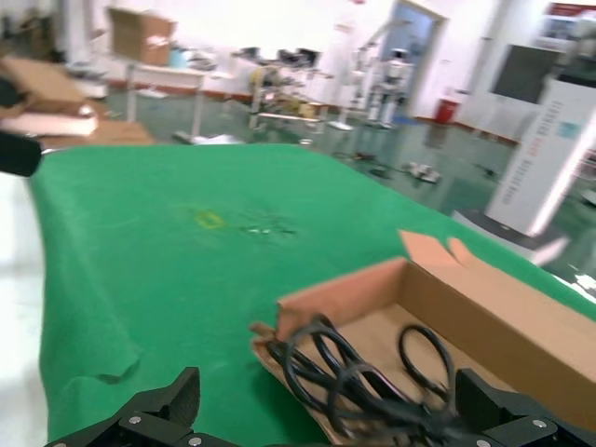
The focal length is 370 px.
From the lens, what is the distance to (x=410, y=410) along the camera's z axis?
238 mm

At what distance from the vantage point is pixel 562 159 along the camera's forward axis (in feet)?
6.587

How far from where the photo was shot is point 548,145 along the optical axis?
6.716 ft

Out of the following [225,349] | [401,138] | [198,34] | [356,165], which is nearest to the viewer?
[225,349]

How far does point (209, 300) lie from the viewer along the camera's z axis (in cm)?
34.9

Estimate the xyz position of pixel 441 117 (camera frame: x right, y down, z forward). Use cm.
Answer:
(267.9, -204.0, 686.0)

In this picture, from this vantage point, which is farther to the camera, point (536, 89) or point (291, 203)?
point (536, 89)

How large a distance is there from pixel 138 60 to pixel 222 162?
2732 mm

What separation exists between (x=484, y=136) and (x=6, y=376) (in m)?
7.494

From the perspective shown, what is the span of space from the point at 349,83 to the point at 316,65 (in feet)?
3.875

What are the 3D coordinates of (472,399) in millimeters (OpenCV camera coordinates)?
(60, 60, 125)

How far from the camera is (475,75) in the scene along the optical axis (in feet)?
21.754

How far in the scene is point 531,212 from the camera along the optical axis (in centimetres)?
216.2

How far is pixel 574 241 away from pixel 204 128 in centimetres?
376.3

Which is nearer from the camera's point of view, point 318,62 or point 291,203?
point 291,203

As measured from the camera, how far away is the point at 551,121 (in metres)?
2.019

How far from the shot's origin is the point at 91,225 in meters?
0.409

